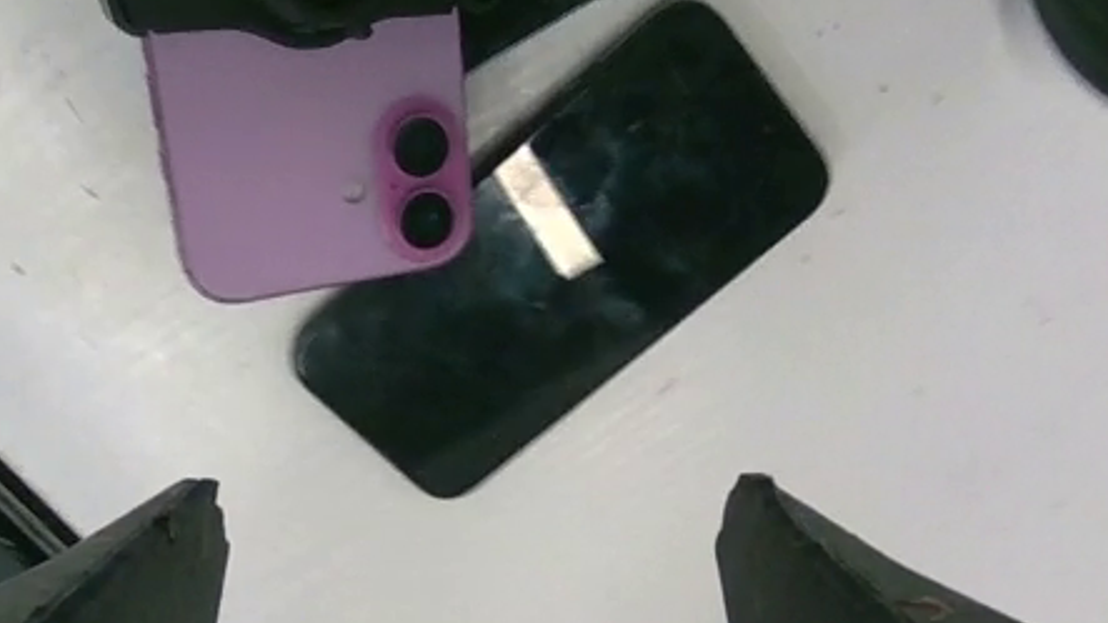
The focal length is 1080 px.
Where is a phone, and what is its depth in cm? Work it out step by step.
Position in the image: (661, 178)
Edge pixels: (353, 428), (768, 85)
Apparent size = √((768 − 353)² + (428 − 85)²) = 538 px
Physical size ≈ 14.7 cm
Depth = focal length × physical size ÷ apparent size = 1080 × 14.7 ÷ 538 = 29.5 cm
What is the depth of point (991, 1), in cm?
28.9
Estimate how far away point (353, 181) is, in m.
0.255
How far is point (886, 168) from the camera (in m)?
0.306
